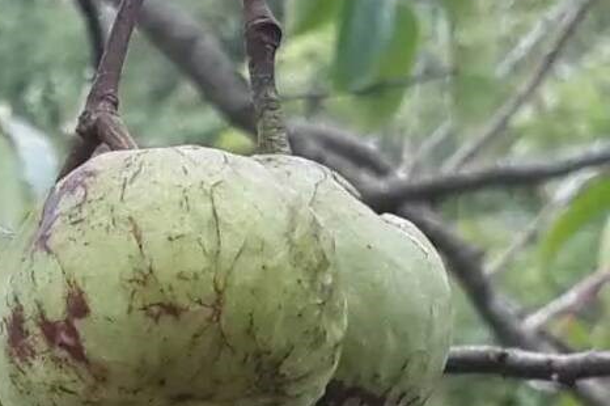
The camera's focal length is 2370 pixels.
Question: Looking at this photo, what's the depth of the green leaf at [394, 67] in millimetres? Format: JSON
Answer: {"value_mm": 797}

